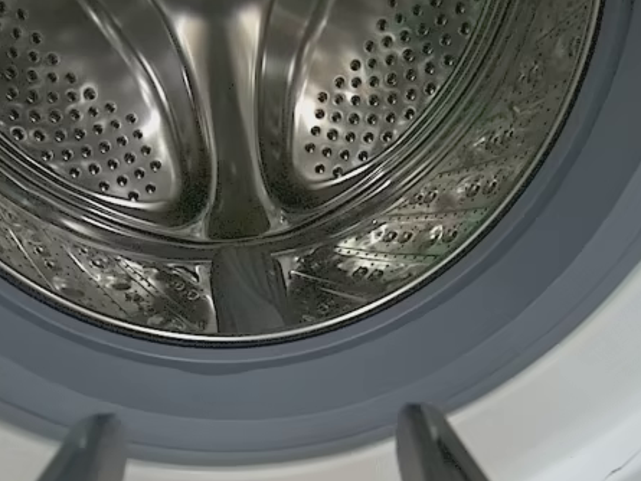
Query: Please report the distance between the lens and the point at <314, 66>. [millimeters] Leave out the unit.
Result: 579
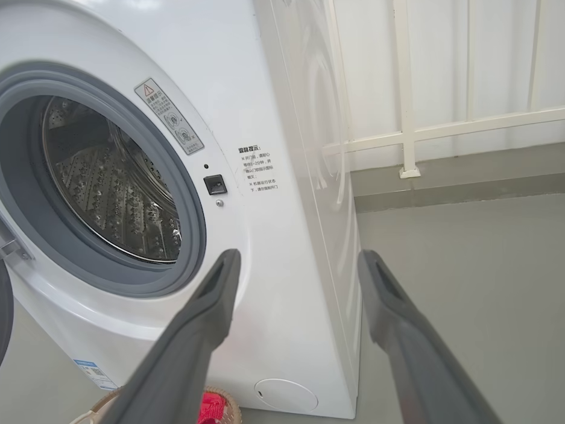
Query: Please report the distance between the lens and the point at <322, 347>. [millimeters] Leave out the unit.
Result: 397
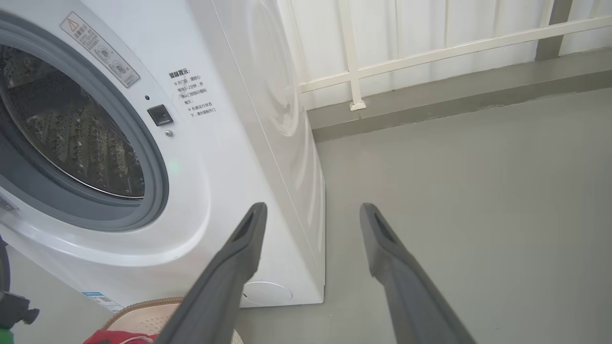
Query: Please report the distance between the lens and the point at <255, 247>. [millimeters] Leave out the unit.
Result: 83
